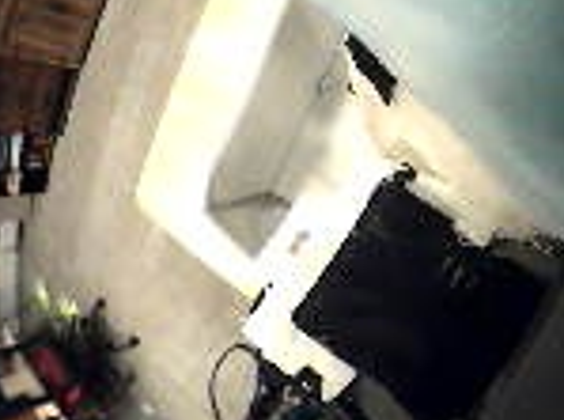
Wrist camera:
### From this vantage point, how far off is the spot at pixel x=130, y=391? Roughly is fine.
~2.0 m

### How much farther into the scene does the spot at pixel x=32, y=126 lie than the spot at pixel x=206, y=81? Roughly is fine.
~1.1 m

### Please tell me the depth of the spot at pixel x=104, y=77 as seen from the camera. Roughly is fine.
~1.5 m

### If you measured from the camera, would the spot at pixel x=104, y=164 or the spot at pixel x=62, y=304 be closer?
the spot at pixel x=104, y=164

### So how far is the spot at pixel x=32, y=126 from the spot at pixel x=104, y=77? Roughly is fine.
~0.7 m

### What is the Euclidean distance between the spot at pixel x=24, y=346 and the spot at pixel x=206, y=81? Roughly is fine.
~2.1 m

### Tell me the distance between the spot at pixel x=104, y=164 and the spot at pixel x=62, y=304. Roughly is fine.
~1.6 m

### What depth does the camera see the spot at pixel x=24, y=346 at? Roughly is fine.
~1.3 m

